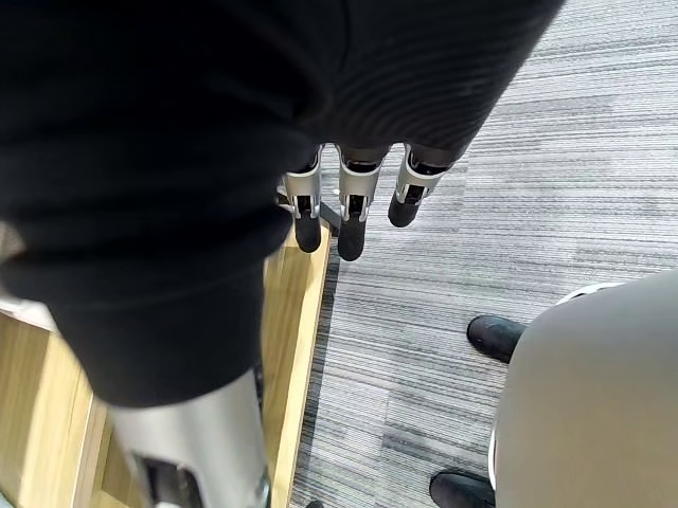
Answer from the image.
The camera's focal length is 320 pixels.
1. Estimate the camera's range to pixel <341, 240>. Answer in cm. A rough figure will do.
18
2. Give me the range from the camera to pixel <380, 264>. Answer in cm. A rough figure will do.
63
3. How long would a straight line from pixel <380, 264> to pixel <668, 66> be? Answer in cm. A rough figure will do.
55
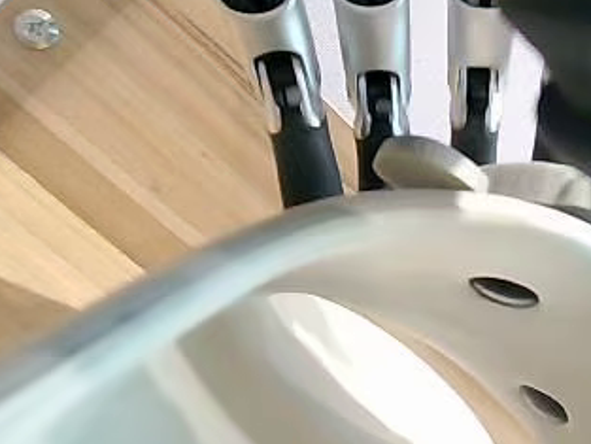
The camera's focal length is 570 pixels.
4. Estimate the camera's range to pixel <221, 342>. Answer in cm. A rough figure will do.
12
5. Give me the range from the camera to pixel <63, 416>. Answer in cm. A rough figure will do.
8
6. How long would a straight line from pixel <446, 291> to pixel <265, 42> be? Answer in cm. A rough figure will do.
6
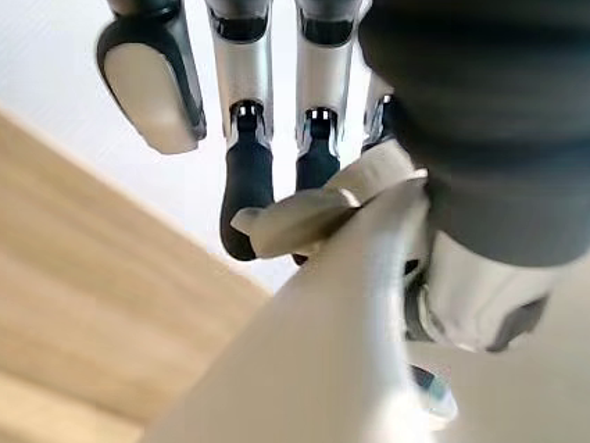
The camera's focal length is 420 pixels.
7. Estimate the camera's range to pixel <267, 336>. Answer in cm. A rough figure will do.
8
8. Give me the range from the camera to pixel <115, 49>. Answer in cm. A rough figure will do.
8
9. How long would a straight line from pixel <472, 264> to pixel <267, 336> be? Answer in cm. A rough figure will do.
4
